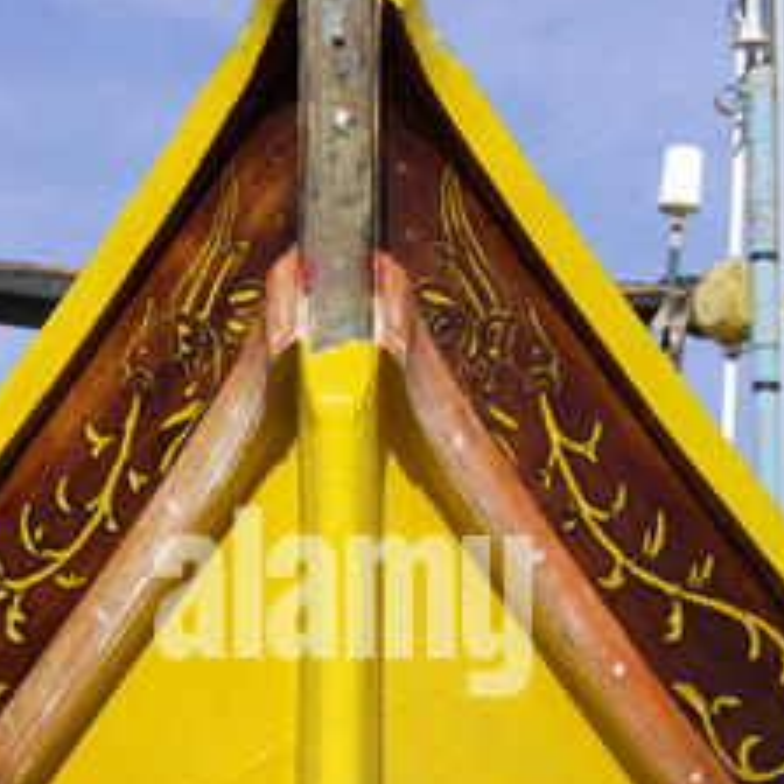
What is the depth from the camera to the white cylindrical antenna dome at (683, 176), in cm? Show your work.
Edge pixels: (685, 144), (679, 216)
Physical size parallel to the image plane: about 29.4 cm
Size in pixels = sqrt((685 - 679)^2 + (216 - 144)^2) = 72 px
Focal length: about 1800 px
Depth = focal length * physical size / size in pixels = 1800 * 29.4 / 72 = 735.0 cm
